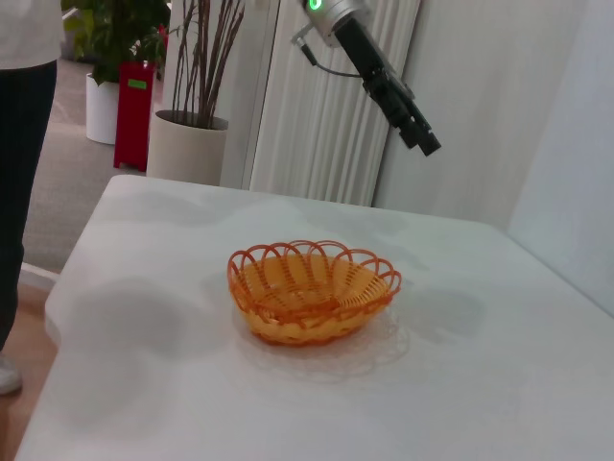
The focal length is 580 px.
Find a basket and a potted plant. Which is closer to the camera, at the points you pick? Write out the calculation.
Basket: pixel (301, 292), depth: about 57.3 cm
Potted plant: pixel (186, 134), depth: about 248.3 cm
Comparison: 57.3 < 248.3
Answer: basket
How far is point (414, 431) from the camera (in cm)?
41.5
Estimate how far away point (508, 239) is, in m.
0.917
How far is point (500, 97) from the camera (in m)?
1.284
